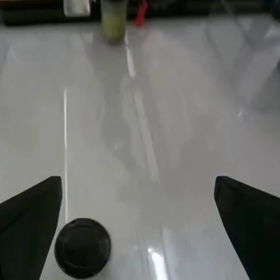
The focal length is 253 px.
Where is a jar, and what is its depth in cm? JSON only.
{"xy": [82, 248], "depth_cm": 19.1}
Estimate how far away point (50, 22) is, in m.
0.51
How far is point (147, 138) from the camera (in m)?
0.37
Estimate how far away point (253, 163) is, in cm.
35.4
